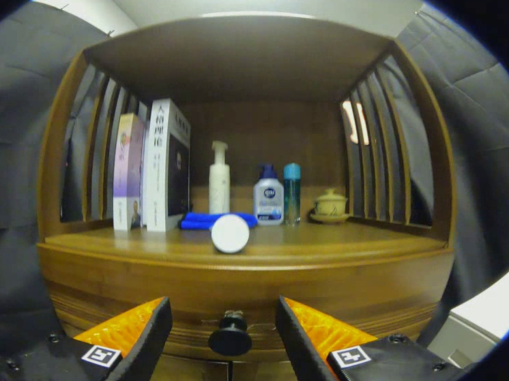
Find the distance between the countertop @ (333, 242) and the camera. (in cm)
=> About 26 cm
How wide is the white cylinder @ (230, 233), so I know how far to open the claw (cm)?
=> About 4 cm
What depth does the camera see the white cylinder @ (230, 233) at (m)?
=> About 0.21 m
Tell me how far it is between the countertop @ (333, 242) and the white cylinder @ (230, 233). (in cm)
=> About 14 cm
